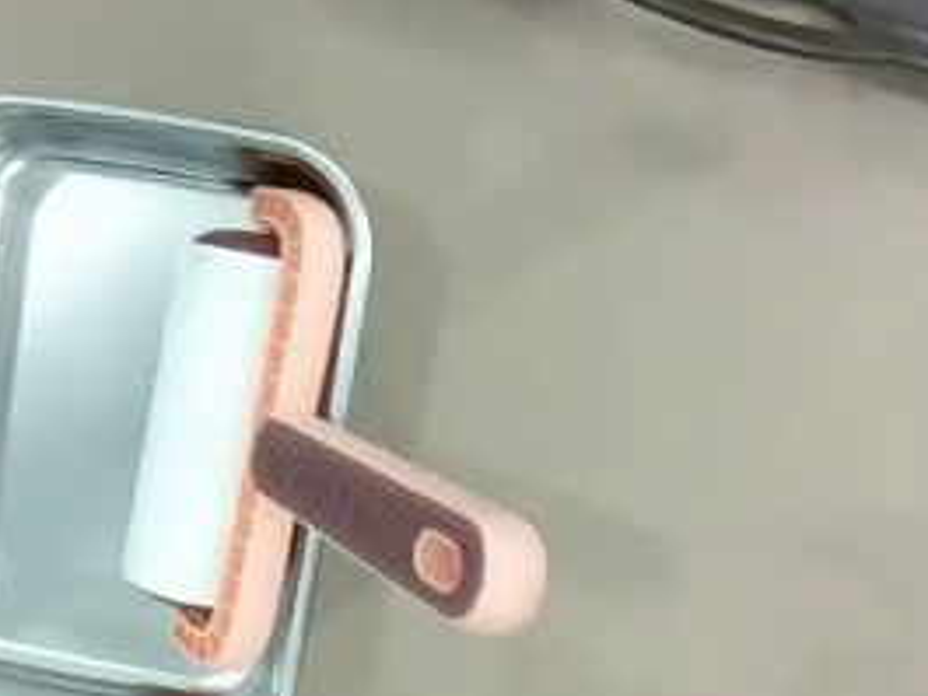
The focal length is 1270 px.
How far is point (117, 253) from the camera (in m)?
0.39
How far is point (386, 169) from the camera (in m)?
0.38
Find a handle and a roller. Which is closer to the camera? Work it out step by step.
Handle: at (442, 543), depth ~ 24.6 cm
Roller: at (246, 463), depth ~ 34.2 cm
Comparison: 24.6 < 34.2
Answer: handle
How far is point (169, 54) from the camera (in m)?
0.38
